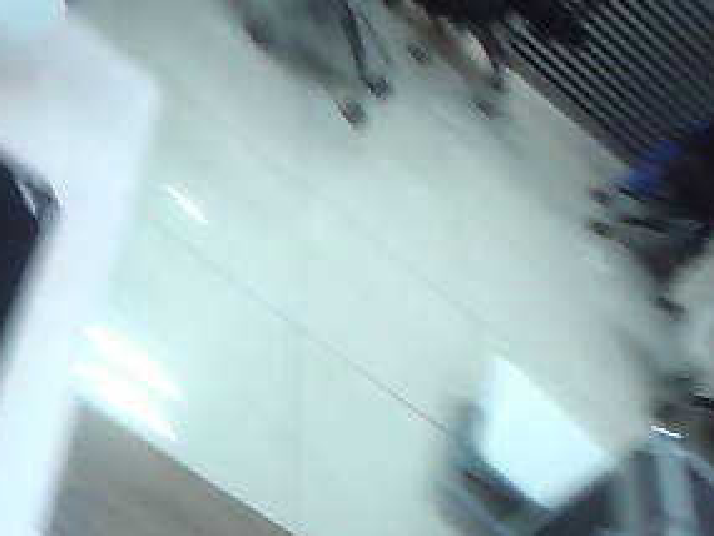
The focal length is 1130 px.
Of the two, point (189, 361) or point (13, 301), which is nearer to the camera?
point (13, 301)

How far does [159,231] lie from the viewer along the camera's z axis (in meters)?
2.304

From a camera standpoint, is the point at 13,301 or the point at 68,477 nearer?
the point at 13,301

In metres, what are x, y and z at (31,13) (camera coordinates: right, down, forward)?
(-0.249, -0.195, 0.858)

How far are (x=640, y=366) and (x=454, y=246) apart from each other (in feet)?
2.860

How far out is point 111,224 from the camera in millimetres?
820

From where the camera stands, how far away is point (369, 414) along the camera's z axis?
95.28 inches

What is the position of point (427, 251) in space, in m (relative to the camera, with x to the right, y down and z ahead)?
(0.194, -0.045, 3.243)

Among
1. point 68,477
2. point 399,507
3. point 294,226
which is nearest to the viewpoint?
point 68,477

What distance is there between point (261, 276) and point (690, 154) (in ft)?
9.014

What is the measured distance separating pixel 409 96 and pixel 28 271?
133.48 inches

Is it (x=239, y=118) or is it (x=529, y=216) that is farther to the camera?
(x=529, y=216)

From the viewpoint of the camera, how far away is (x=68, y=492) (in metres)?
1.620

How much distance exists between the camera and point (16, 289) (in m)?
0.690

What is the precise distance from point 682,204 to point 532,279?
1253mm

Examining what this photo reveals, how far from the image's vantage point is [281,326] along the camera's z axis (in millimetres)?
2401

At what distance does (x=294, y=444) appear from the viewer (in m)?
2.150

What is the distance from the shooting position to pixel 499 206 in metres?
3.956

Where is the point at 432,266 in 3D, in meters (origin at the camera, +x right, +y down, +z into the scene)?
(0.205, -0.002, 3.204)

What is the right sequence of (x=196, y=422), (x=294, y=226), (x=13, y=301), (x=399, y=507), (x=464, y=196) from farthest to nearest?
(x=464, y=196), (x=294, y=226), (x=399, y=507), (x=196, y=422), (x=13, y=301)

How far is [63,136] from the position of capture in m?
0.850

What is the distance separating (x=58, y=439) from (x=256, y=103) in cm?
251.1

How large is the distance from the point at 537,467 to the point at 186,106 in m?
1.182
